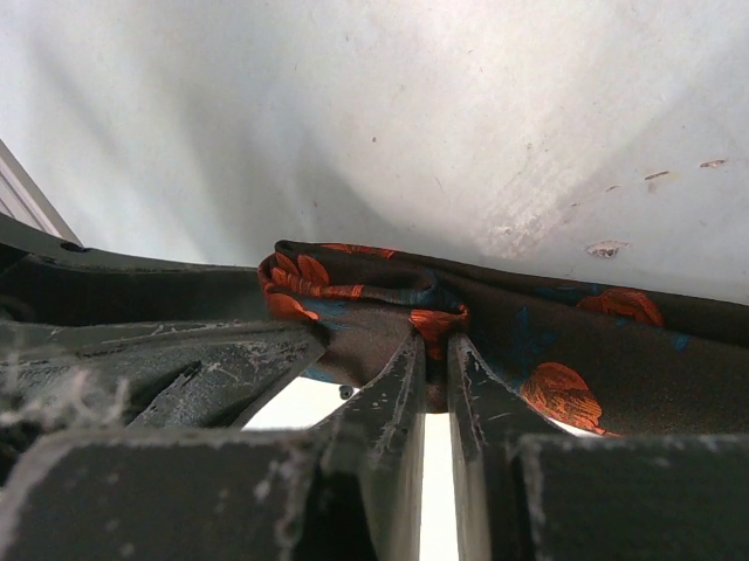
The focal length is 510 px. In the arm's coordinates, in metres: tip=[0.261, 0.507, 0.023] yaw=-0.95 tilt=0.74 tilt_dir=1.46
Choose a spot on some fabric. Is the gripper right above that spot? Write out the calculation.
Fabric: pixel (632, 361)
Where the gripper would land: (435, 341)
Gap right in the image: about 0.055 m
Gap up in the image: about 0.011 m, ignoring height (the point only appears below the landing spot because of the viewpoint)
Image right, in the arm's axes = (cos(yaw), sin(yaw)) = (cos(-0.95), sin(-0.95)) = (0.582, -0.813)
Image up, in the arm's axes = (-sin(yaw), cos(yaw)) = (0.813, 0.582)
Move = gap right * image right + gap up * image up = 0.055 * (0.582, -0.813) + 0.011 * (0.813, 0.582) = (0.041, -0.038) m
Goal = tip + move = (0.261, 0.507) + (0.041, -0.038) = (0.302, 0.469) m
Length of the move = sqrt(0.041^2 + (-0.038)^2) = 0.056 m
Lined up (within 0.02 m)? 0.056 >= 0.02, so no
